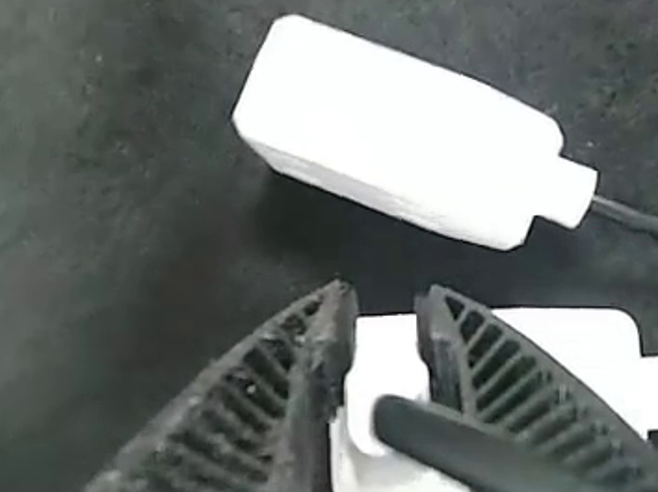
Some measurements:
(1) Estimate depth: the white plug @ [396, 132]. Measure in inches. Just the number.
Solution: 4.9
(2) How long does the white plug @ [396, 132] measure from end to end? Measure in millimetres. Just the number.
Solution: 55
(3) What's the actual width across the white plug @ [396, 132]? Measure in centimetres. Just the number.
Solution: 2.5
